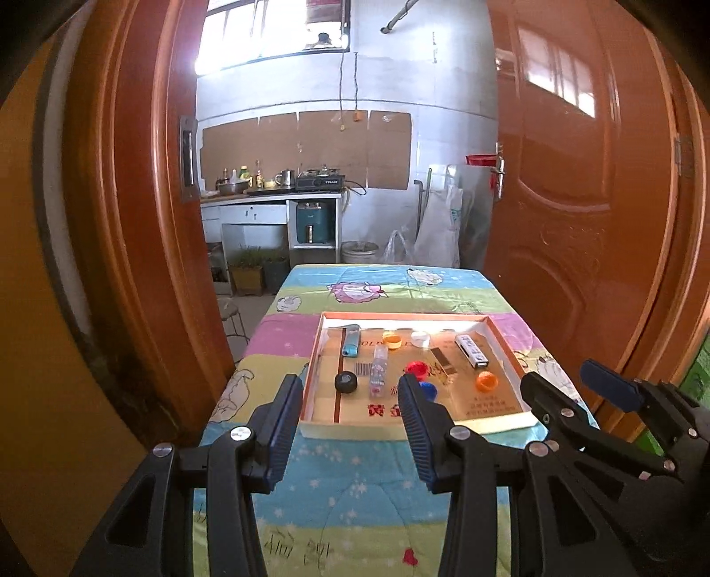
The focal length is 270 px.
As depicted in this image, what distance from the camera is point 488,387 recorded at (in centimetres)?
32.9

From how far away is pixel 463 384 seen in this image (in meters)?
0.349

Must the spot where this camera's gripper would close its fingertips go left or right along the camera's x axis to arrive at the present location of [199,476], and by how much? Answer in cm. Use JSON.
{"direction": "left", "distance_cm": 4.7}

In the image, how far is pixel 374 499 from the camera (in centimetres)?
21.9

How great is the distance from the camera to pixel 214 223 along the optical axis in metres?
1.689

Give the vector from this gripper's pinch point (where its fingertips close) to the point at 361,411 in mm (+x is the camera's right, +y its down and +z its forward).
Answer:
(11, 89, 186)

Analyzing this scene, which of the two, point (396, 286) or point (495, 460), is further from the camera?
point (396, 286)

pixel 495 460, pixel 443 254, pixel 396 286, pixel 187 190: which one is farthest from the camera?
pixel 443 254

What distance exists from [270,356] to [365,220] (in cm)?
191.2

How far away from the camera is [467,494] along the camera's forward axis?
0.052 m

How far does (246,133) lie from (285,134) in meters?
0.350

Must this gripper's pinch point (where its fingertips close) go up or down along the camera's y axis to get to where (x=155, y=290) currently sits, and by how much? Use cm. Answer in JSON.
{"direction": "up", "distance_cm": 5.4}

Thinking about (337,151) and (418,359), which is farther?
(337,151)

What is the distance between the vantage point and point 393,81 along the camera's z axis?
157.1 centimetres

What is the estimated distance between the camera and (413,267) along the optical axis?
0.740 metres

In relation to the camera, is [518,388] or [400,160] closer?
[518,388]

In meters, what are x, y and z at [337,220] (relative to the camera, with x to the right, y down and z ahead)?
(-0.097, -0.576, 1.688)

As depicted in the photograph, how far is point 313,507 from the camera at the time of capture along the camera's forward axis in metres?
0.208

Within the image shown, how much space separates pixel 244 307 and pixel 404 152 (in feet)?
5.608

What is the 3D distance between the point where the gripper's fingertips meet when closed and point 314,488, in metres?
0.175

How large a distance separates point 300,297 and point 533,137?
0.925 m

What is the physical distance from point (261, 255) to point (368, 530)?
2049 mm

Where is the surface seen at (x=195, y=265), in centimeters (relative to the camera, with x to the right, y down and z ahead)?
(-17.9, -5.1, 27.2)

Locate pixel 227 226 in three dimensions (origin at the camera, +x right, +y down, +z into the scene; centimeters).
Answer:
(-90.8, -61.0, 177.2)

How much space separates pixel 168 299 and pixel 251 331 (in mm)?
1413

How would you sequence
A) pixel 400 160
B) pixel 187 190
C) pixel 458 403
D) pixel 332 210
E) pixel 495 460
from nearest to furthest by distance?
pixel 495 460
pixel 187 190
pixel 458 403
pixel 332 210
pixel 400 160

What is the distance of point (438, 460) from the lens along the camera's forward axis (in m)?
0.069
